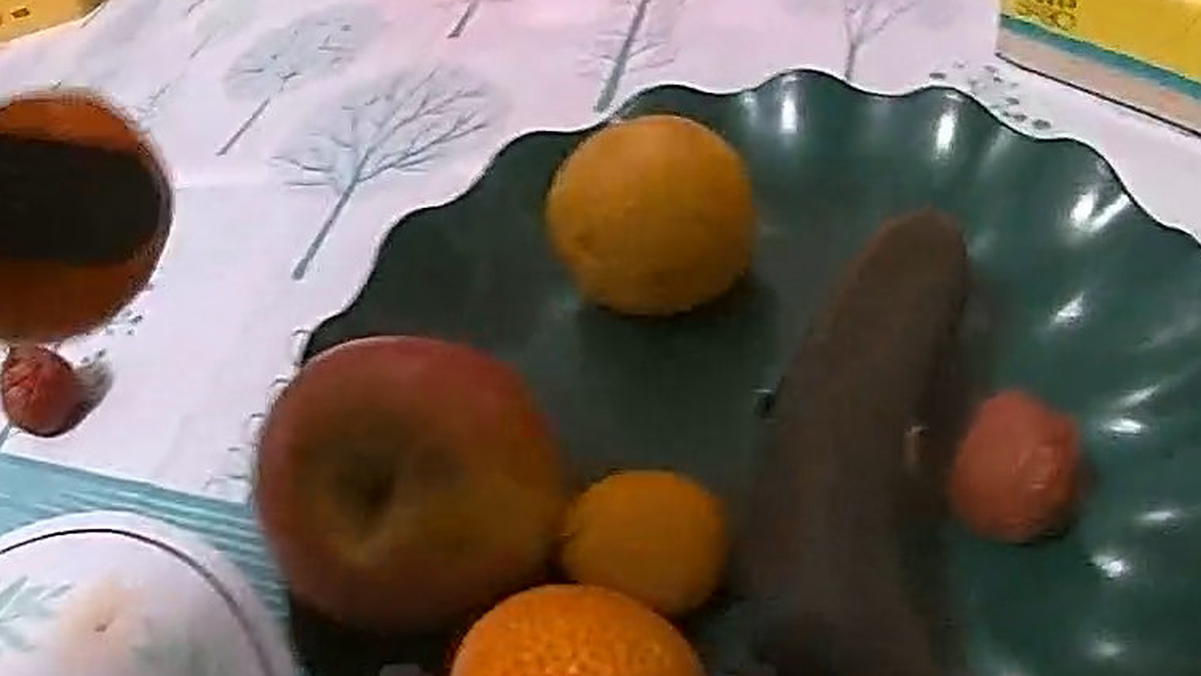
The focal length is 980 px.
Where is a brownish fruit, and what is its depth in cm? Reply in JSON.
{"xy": [1011, 481], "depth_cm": 18.7}
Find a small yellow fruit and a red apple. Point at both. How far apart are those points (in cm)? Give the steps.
Small yellow fruit: pixel (647, 532), depth ≈ 19.4 cm
Red apple: pixel (408, 473), depth ≈ 18.7 cm
Gap across the image ≈ 4.8 cm
Depth gap = 19.4 - 18.7 = 0.7 cm
Straight-line distance = √(gap across the image² + depth gap²) = √(4.8² + 0.7²) = 4.9 cm
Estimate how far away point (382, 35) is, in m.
0.433
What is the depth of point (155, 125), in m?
0.437
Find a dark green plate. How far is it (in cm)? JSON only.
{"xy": [1091, 640], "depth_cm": 17.6}
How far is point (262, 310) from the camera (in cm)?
32.3
